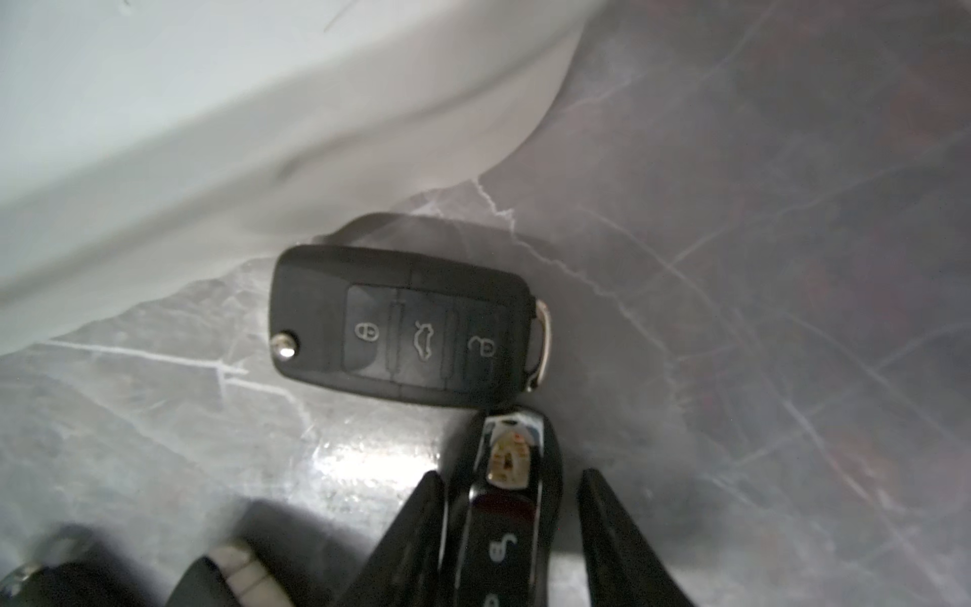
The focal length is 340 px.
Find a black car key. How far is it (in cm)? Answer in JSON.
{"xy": [396, 325], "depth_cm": 7.9}
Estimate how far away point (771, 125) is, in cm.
8.6
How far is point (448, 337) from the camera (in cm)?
7.9
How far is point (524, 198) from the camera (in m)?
0.090
